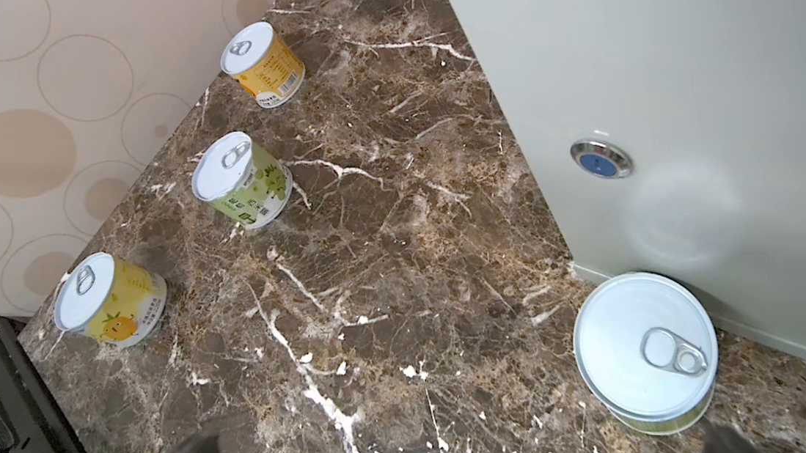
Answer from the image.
open gripper how much for the yellow tin seen at <111, 300>? I need it in cm. No need to be exact. Number only.

10

which is deeper the can seen at <644, 331> or the yellow tin seen at <111, 300>

yellow tin

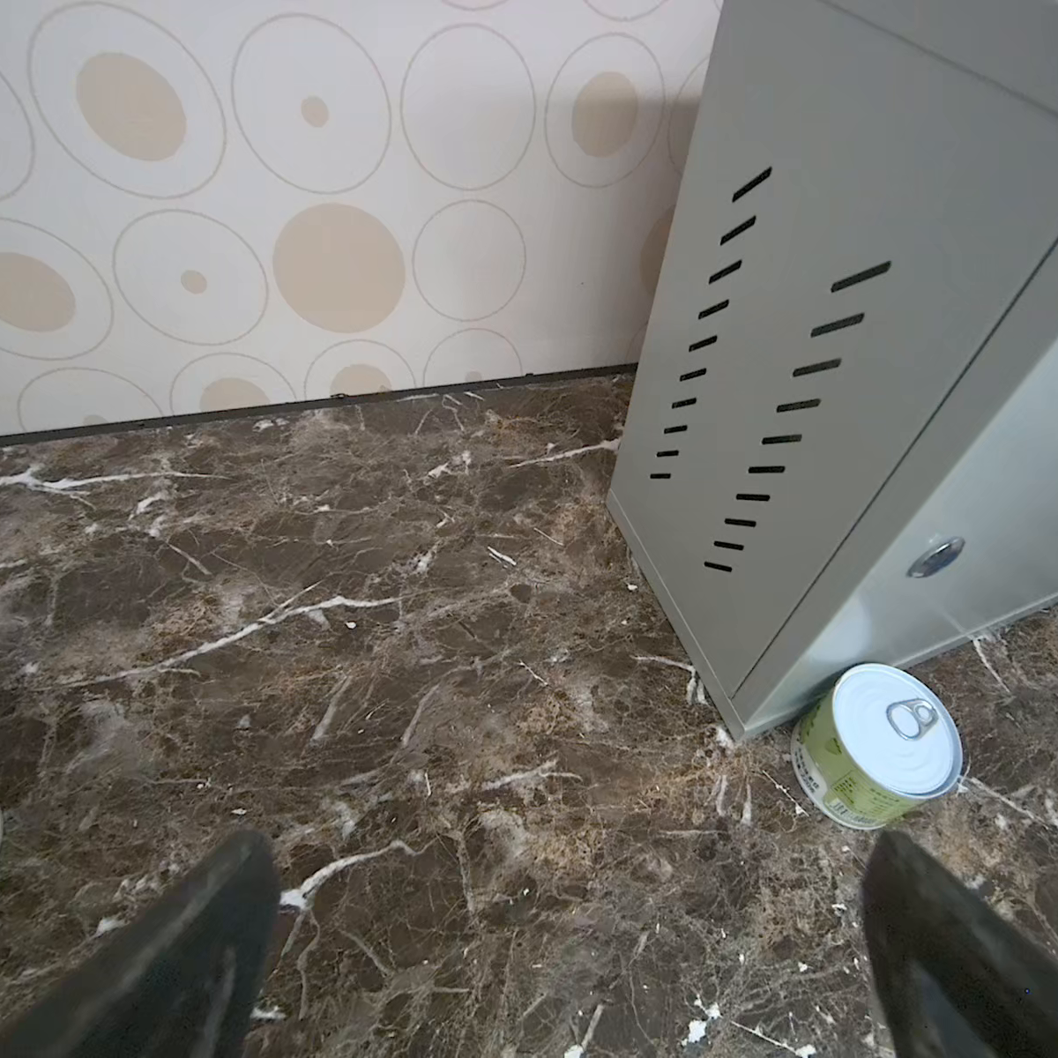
open gripper how much for the green-label tin? I need it in cm. No need to be exact. Number only.

9

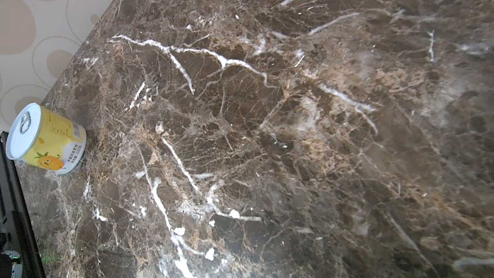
open gripper how much for the can? I need it in cm. No need to be exact. Number only.

7

